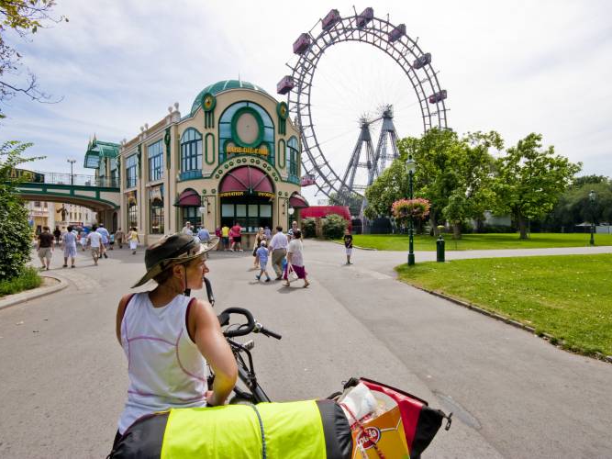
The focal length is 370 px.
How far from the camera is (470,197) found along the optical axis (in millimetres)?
35589

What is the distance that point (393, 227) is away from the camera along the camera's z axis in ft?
174

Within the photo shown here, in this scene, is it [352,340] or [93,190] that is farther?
[93,190]

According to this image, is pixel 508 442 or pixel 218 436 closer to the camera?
pixel 218 436

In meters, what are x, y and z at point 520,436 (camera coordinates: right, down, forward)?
(1.85, 1.78, 3.22)

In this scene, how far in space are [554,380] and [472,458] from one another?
2218mm

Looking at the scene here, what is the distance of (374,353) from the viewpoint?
517 centimetres

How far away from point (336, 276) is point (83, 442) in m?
9.98

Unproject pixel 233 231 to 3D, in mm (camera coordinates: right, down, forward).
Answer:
(-4581, 138, 23057)

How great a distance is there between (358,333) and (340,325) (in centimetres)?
56

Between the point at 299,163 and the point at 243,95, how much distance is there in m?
7.45

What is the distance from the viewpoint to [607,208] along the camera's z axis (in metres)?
58.8

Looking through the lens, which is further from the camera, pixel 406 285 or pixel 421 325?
pixel 406 285

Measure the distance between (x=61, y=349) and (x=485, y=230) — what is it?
195 ft

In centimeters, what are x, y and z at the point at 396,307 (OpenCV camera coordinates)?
(198, 172, 811)

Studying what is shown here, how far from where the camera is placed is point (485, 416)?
3.54m

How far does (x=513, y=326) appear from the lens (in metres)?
6.65

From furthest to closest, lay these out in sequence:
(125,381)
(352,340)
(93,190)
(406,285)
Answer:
(93,190), (406,285), (352,340), (125,381)

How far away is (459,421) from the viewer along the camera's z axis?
3432 millimetres

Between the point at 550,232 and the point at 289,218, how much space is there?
5541cm

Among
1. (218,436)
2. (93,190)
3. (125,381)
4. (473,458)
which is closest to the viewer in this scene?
(218,436)

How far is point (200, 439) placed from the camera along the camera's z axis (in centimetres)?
130

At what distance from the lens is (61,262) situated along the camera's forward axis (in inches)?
701
